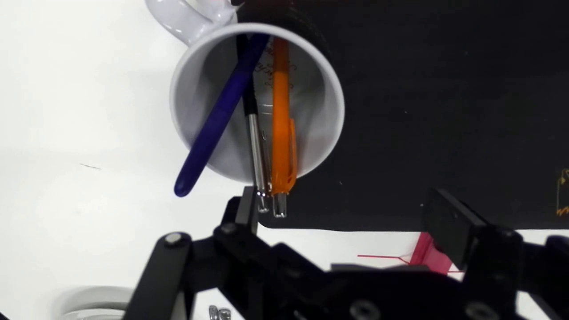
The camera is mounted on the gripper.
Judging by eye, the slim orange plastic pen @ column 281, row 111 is eighteen centimetres from the camera.
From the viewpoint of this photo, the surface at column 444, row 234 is fourteen centimetres away.
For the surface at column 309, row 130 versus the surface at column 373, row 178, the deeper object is the surface at column 373, row 178.
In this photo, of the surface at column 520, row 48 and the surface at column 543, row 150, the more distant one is the surface at column 543, row 150.
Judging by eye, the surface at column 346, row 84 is twenty-four centimetres from the camera.
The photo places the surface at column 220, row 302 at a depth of forty-four centimetres.
